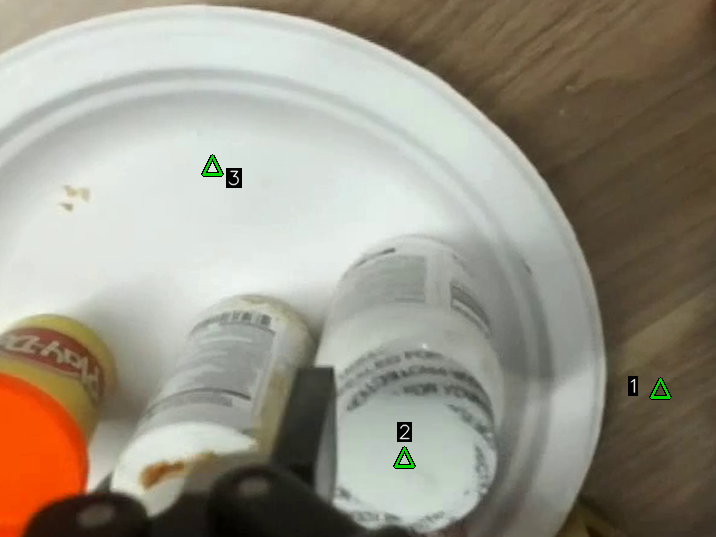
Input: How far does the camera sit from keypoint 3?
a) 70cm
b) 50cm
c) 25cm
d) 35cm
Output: c
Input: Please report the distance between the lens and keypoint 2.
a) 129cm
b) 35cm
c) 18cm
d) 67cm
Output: c
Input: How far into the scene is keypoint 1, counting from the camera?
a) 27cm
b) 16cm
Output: a
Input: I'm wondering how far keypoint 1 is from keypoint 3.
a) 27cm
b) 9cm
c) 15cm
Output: c
